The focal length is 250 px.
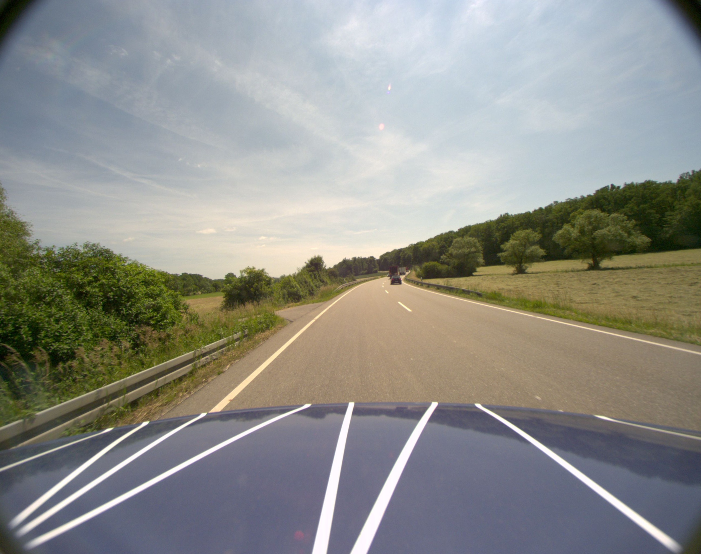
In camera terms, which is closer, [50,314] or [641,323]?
[50,314]

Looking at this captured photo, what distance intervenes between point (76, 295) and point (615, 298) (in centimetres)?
3195

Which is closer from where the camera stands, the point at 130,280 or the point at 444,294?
the point at 130,280

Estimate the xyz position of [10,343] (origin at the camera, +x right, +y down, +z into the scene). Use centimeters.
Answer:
(-632, 118, 456)

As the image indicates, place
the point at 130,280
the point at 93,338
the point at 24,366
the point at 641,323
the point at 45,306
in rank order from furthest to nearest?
1. the point at 641,323
2. the point at 130,280
3. the point at 93,338
4. the point at 45,306
5. the point at 24,366

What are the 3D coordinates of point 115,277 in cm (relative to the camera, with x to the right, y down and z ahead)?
(-679, -6, 705)

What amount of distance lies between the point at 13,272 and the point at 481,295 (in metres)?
17.9

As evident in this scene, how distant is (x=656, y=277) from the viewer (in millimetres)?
32325

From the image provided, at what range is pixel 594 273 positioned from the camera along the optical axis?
46.7 metres

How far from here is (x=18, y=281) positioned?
17.9 feet

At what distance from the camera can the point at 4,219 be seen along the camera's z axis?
1714 cm

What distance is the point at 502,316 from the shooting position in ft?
30.8

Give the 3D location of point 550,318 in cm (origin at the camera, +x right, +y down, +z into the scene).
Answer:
(697, 136, 865)

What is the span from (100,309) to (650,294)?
33669 millimetres

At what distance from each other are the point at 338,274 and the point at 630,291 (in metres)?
42.2

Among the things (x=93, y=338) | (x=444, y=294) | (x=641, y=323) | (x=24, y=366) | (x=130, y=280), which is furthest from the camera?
(x=444, y=294)

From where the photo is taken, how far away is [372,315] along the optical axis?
10.4 metres

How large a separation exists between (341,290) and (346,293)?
2.19 metres

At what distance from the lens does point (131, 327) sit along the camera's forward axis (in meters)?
7.28

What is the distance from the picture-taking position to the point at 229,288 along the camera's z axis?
62.8 feet

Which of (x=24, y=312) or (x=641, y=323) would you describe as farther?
(x=641, y=323)

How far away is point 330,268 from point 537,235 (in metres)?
60.9

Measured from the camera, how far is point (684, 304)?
51.2 ft
